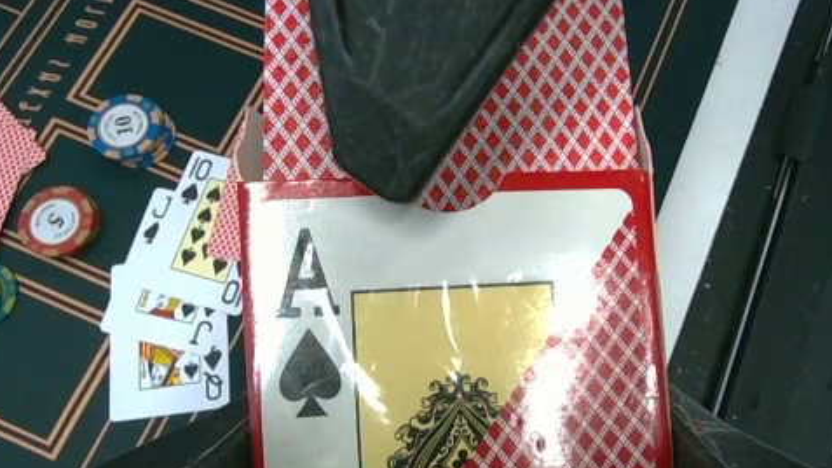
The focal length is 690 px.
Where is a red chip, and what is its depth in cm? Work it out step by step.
Location: (58, 224)
Opposite edges: (30, 249), (85, 194)
Size in pixels = sqrt((85 - 30)^2 + (249 - 194)^2) = 78 px
Actual size: about 4.0 cm
Distance from the camera = focal length * actual size / size in pixels = 690 * 4.0 / 78 = 35.4 cm
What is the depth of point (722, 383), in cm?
38.4
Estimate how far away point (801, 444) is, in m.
0.373
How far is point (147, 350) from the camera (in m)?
0.370
